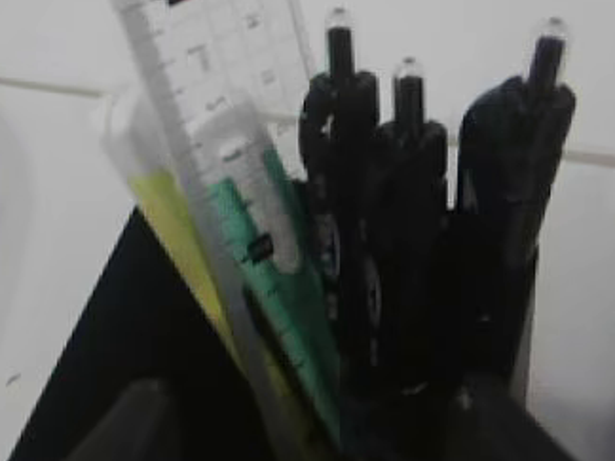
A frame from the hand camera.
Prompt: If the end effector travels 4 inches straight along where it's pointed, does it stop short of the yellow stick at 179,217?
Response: no

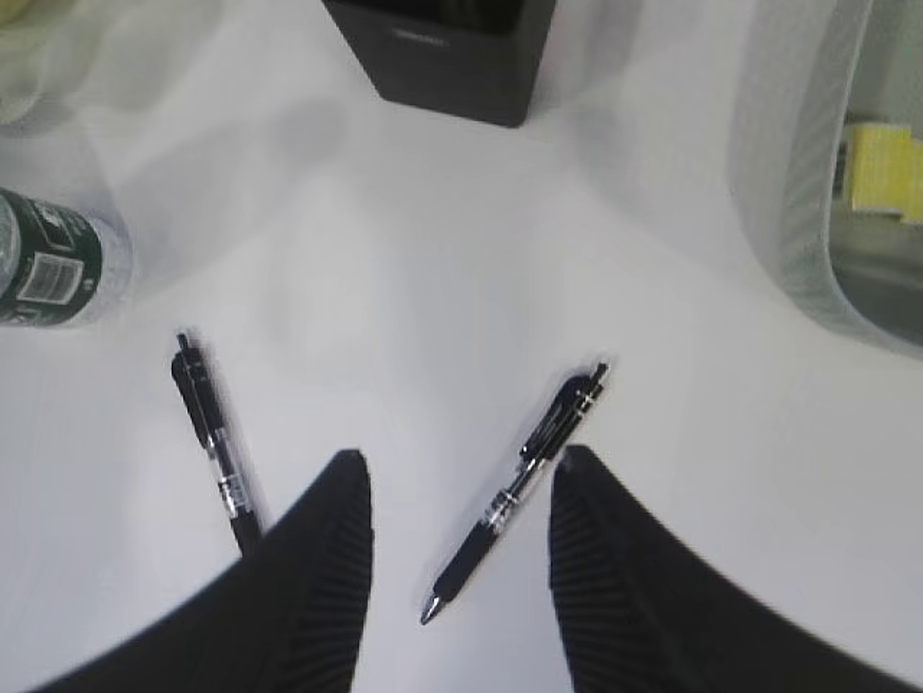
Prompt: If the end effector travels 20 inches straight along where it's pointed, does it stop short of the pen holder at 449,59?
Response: no

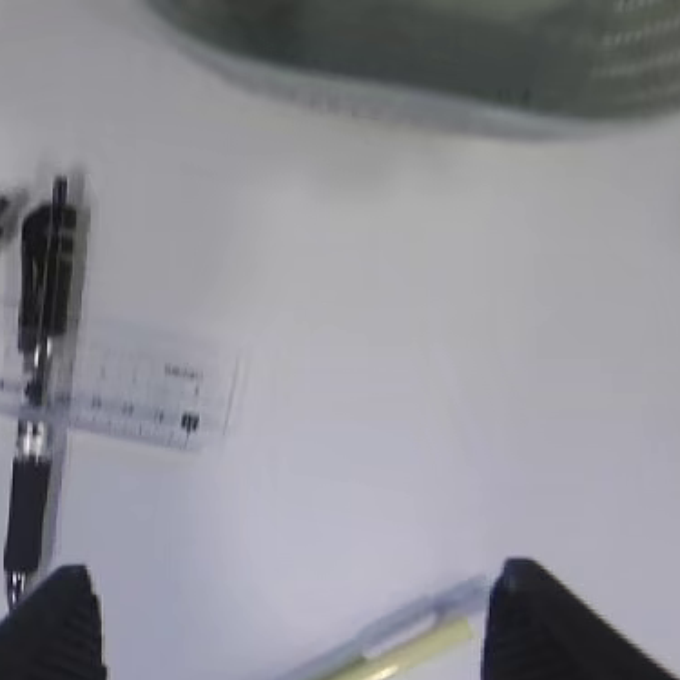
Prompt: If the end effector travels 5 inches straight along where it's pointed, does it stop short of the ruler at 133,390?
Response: yes

